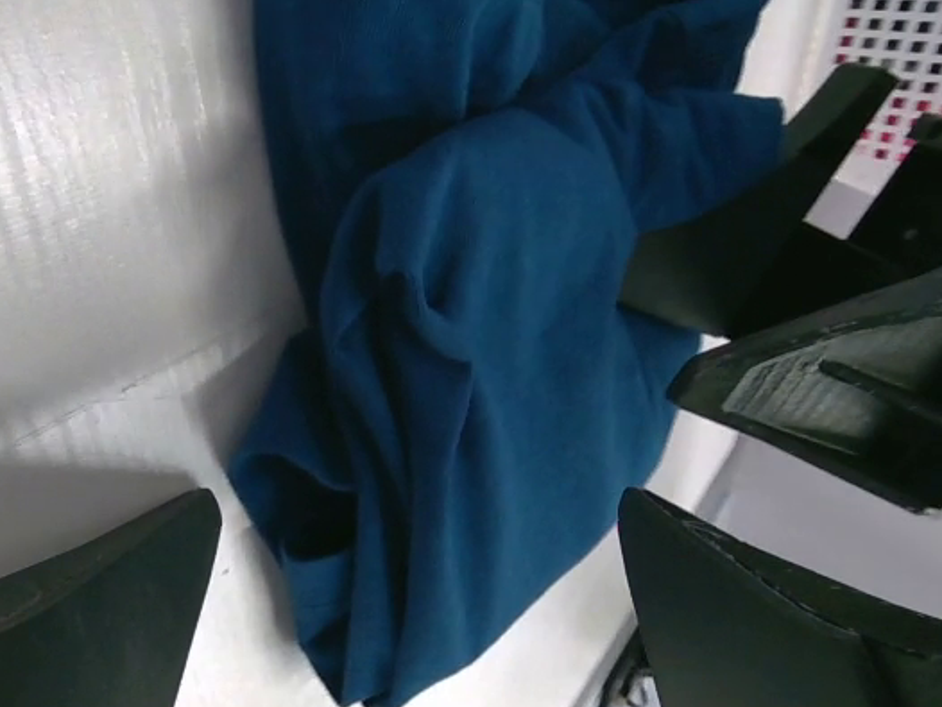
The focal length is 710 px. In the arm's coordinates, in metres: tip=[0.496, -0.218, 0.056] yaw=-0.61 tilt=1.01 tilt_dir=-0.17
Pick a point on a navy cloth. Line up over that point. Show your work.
Navy cloth: pixel (480, 142)
Where the gripper would land: (408, 502)
Error right in the image: about 0.028 m
Error up in the image: about 0.068 m
Image right, in the arm's axes = (cos(yaw), sin(yaw)) = (cos(-0.61), sin(-0.61)) = (0.820, -0.573)
Image up, in the arm's axes = (-sin(yaw), cos(yaw)) = (0.573, 0.820)
Move = error right * image right + error up * image up = 0.028 * (0.820, -0.573) + 0.068 * (0.573, 0.820) = (0.062, 0.040) m
New position = tip + move = (0.496, -0.218) + (0.062, 0.040) = (0.558, -0.178) m
Distance to move = sqrt(0.062^2 + 0.040^2) = 0.074 m
Lined up before the move (within 0.02 m)? 0.074 >= 0.02, so no
